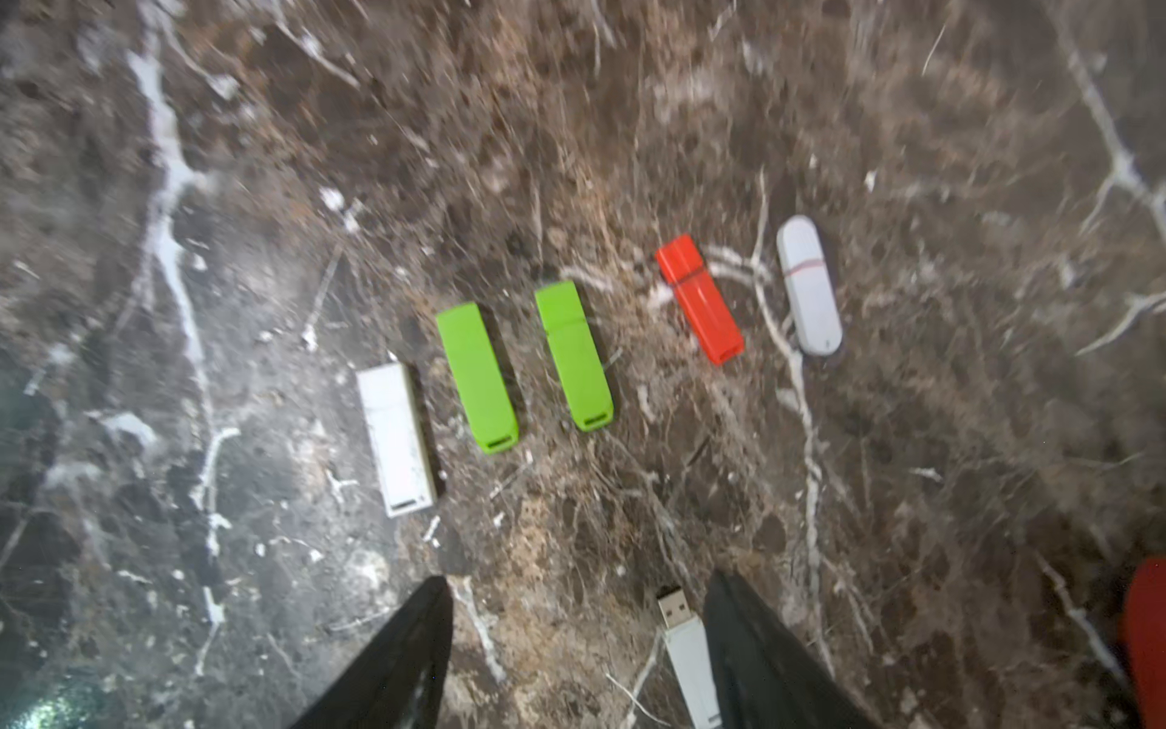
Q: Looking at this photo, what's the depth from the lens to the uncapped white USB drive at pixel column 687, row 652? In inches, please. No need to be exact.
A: I'd say 7 in.
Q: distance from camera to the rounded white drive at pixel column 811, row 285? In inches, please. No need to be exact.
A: About 7 in.
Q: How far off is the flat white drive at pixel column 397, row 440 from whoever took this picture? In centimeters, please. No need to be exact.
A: 16 cm.
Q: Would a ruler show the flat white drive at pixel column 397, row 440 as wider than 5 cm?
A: No.
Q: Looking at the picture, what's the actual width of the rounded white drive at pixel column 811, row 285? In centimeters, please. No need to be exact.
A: It's about 2 cm across.
